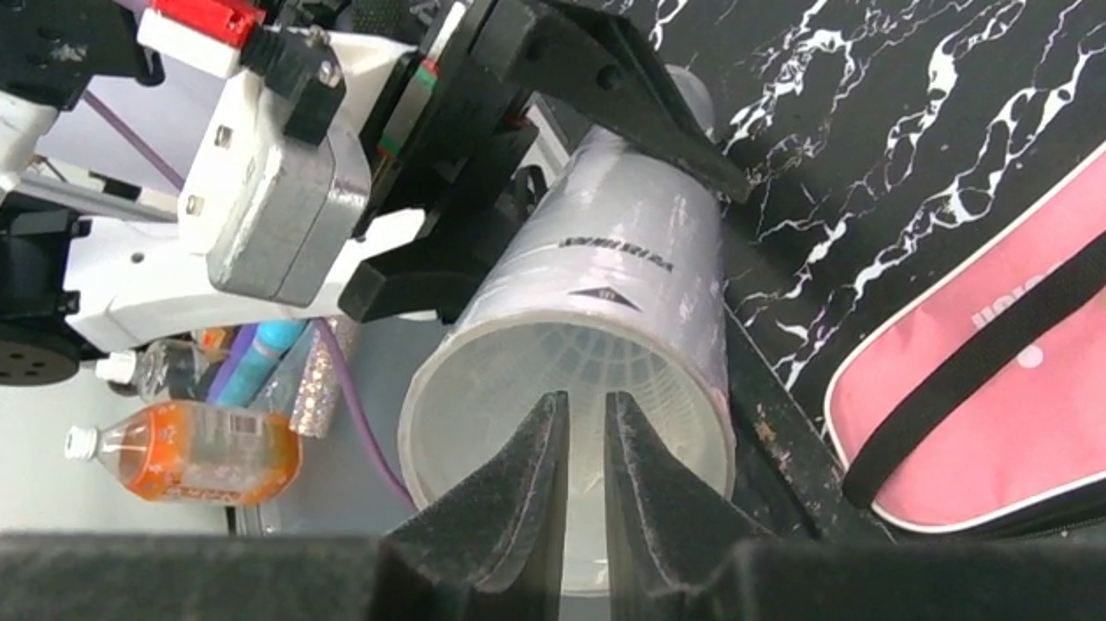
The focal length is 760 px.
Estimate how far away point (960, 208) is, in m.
0.383
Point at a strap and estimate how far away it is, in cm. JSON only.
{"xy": [1082, 277], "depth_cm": 32.1}
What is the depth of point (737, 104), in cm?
49.9
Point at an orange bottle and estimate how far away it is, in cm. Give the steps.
Pixel: (190, 451)
Endpoints: (180, 498), (185, 401)
Size in pixels = √((185 - 180)² + (498 - 401)²) = 97 px
Physical size ≈ 9.1 cm
Depth = focal length × physical size / size in pixels = 760 × 9.1 / 97 = 71.3 cm
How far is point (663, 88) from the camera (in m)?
0.279
